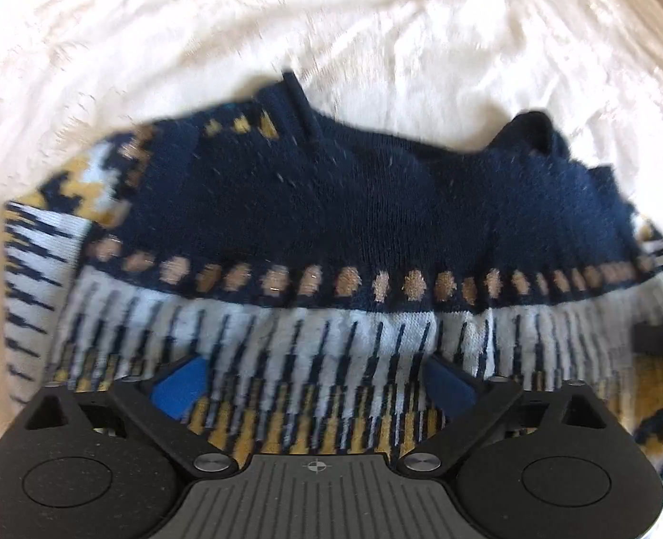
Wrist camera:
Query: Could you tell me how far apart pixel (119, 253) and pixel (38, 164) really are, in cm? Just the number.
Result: 9.7
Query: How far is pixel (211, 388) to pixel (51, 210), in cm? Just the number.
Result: 12.6
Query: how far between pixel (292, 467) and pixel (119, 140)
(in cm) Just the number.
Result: 17.8
